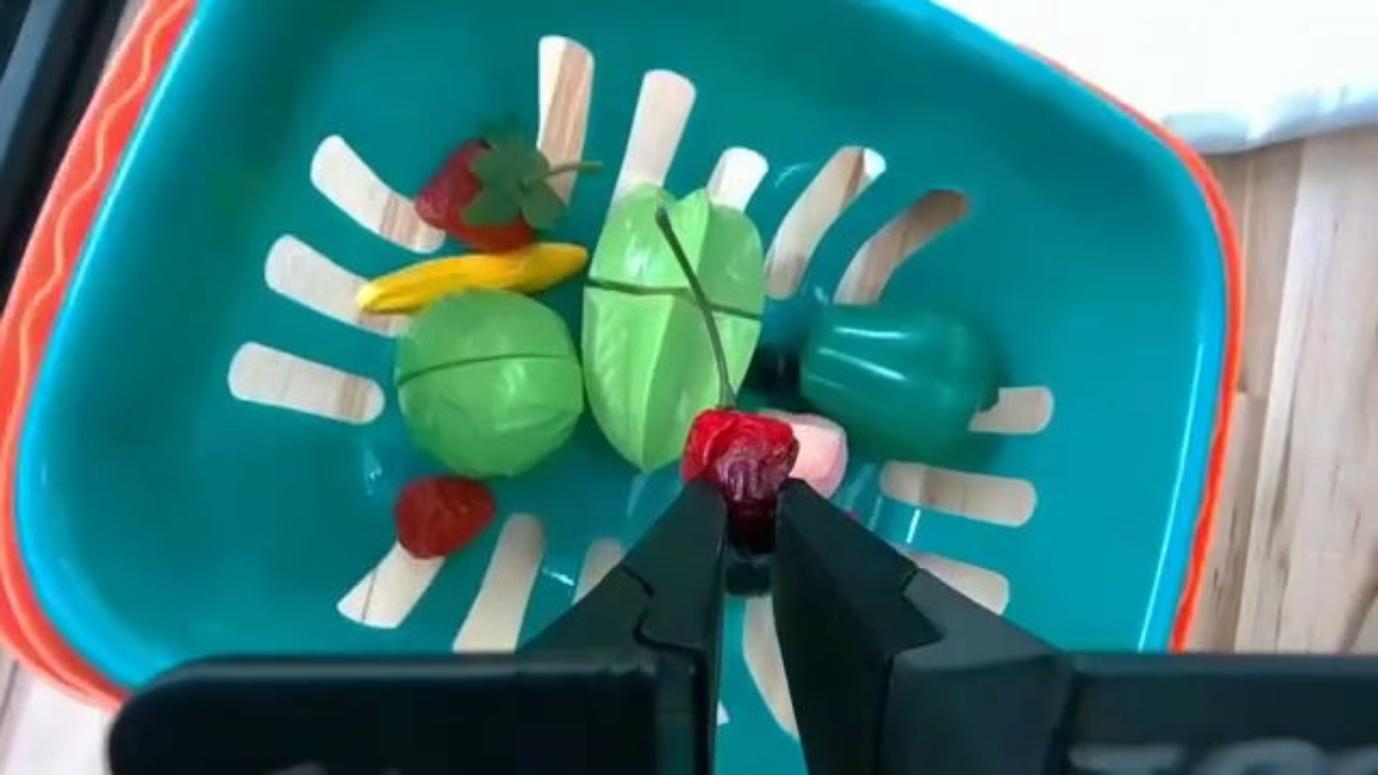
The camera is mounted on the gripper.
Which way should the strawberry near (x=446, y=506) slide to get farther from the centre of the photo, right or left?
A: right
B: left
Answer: B: left
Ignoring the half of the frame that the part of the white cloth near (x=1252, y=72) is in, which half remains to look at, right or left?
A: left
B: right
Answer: A: left
